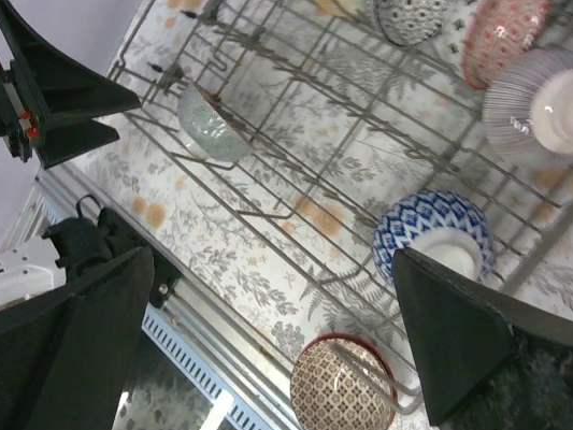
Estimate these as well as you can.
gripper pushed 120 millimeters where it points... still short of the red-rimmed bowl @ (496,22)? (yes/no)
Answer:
Yes.
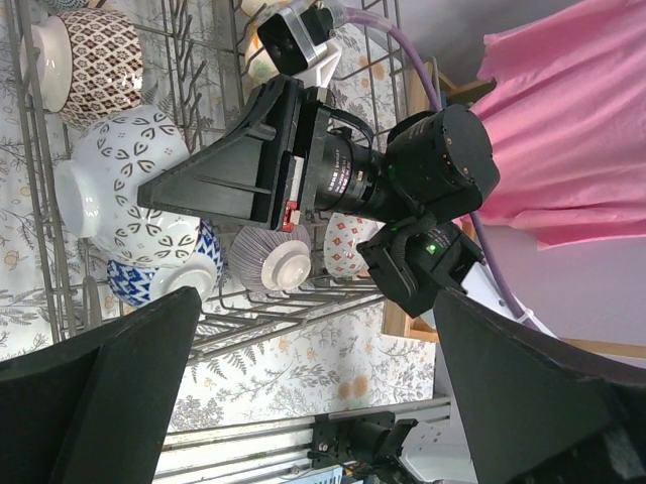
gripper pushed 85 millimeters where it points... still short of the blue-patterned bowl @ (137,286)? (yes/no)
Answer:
Yes.
